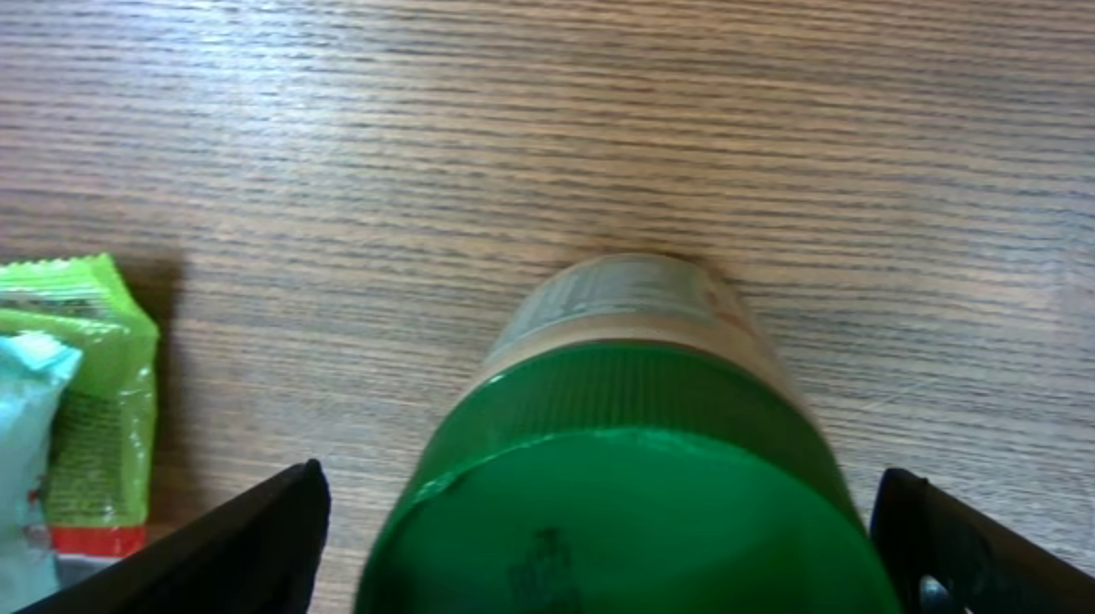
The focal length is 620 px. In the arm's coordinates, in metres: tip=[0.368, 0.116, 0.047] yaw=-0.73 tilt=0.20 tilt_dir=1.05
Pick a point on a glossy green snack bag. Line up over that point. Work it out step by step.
Glossy green snack bag: at (65, 299)
Where the gripper would land: (609, 358)
Offset right in the image: about -0.130 m
Offset up in the image: about 0.015 m
Image right, in the arm's axes = (cos(yaw), sin(yaw)) = (cos(-0.73), sin(-0.73)) = (0.745, -0.667)
Image up, in the arm's axes = (-sin(yaw), cos(yaw)) = (0.667, 0.745)
Move = offset right * image right + offset up * image up = -0.130 * (0.745, -0.667) + 0.015 * (0.667, 0.745) = (-0.087, 0.098) m
Target = tip + move = (0.368, 0.116) + (-0.087, 0.098) = (0.281, 0.214) m
Length of the move = sqrt((-0.087)^2 + 0.098^2) = 0.131 m
Already lined up (within 0.02 m)? 0.131 >= 0.02, so no
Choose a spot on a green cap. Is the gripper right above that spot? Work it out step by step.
Green cap: at (628, 484)
Where the gripper would land: (609, 358)
Offset right in the image: about 0.005 m
Offset up in the image: about 0.020 m, ignoring height (the point only appears below the landing spot because of the viewpoint)
Image right, in the arm's axes = (cos(yaw), sin(yaw)) = (cos(-0.73), sin(-0.73)) = (0.745, -0.667)
Image up, in the arm's axes = (-sin(yaw), cos(yaw)) = (0.667, 0.745)
Move = offset right * image right + offset up * image up = 0.005 * (0.745, -0.667) + 0.020 * (0.667, 0.745) = (0.017, 0.012) m
Target = tip + move = (0.368, 0.116) + (0.017, 0.012) = (0.385, 0.128) m
Length of the move = sqrt(0.017^2 + 0.012^2) = 0.021 m
Lined up (within 0.02 m)? 0.021 >= 0.02, so no
